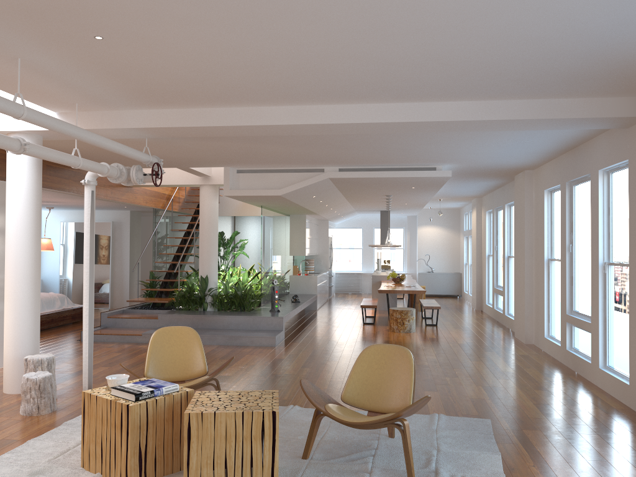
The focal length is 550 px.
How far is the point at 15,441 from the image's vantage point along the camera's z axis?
164 inches

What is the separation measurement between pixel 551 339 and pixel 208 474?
601 cm

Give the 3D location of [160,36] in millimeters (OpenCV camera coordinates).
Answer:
(-986, -1266, 3450)

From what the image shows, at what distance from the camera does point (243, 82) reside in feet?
14.4

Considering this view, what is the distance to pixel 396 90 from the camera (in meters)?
4.60

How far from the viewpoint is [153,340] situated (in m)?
4.99

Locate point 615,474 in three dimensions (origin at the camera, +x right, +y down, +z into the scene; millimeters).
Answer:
(1954, 1551, 3614)

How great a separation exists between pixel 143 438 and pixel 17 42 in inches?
105

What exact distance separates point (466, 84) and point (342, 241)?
45.8ft

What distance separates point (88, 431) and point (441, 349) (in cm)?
558

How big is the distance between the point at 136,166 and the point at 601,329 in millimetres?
5282

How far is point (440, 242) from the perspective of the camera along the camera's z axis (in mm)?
17219

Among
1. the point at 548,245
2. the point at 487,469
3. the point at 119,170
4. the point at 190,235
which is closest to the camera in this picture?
the point at 487,469

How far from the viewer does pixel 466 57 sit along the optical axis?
380cm

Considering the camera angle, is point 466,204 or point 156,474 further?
point 466,204

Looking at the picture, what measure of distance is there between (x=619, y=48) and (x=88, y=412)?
13.8 feet

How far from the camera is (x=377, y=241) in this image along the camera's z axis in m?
18.1

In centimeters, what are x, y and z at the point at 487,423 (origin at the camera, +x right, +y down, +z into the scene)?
(143, 156, 464)

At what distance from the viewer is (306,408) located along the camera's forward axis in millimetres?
5040

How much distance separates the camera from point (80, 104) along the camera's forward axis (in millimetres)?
5099

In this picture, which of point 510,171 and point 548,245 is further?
point 510,171

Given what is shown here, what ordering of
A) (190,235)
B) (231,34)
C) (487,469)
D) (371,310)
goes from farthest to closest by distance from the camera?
(371,310)
(190,235)
(487,469)
(231,34)

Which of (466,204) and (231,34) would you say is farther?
(466,204)
